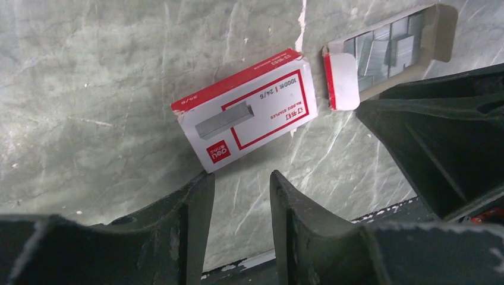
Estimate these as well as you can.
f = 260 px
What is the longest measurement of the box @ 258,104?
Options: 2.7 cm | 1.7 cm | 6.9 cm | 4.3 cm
6.9 cm
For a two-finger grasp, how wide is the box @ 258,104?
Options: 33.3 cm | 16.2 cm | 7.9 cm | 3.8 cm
3.8 cm
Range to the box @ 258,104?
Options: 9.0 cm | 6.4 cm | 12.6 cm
12.6 cm
